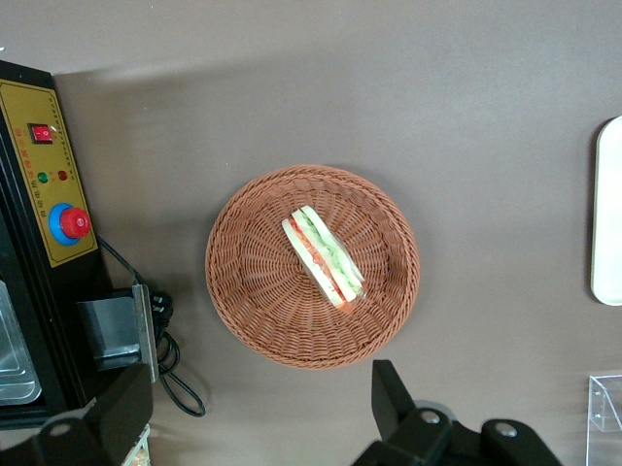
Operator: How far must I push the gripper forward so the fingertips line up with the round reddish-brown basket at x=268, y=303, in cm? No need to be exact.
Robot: Roughly 40 cm.
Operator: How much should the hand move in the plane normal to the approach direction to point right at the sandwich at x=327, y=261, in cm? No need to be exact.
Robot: Right 3 cm, down 3 cm.
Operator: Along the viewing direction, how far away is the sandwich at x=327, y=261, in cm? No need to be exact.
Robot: Roughly 46 cm.
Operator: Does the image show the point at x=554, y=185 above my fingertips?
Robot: Yep.
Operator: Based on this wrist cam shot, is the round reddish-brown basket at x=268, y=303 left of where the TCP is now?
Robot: Yep.
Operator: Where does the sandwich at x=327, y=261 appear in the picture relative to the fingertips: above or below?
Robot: Above.
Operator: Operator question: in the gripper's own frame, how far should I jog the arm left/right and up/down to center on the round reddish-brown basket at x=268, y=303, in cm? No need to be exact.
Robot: Left 5 cm, down 12 cm.
